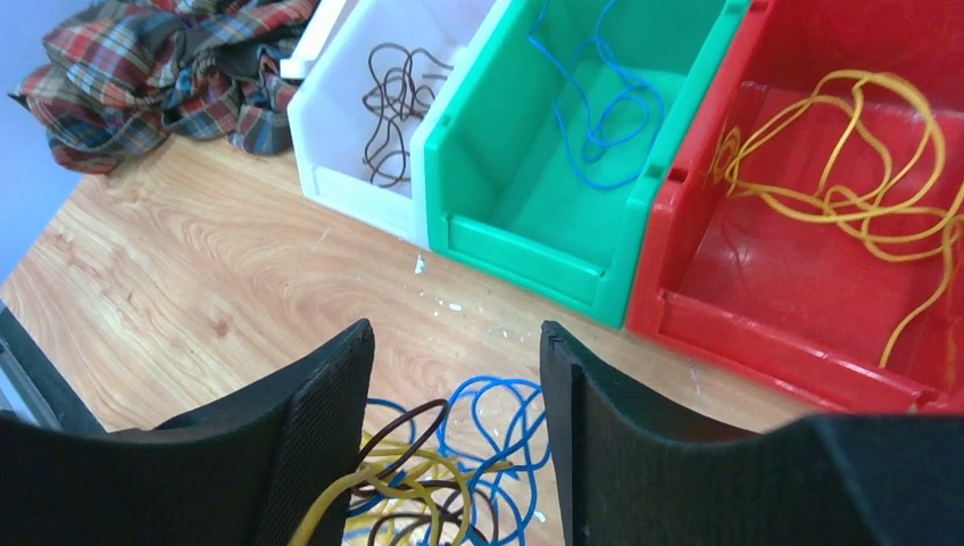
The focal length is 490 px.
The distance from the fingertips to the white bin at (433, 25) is 12.2 inches.
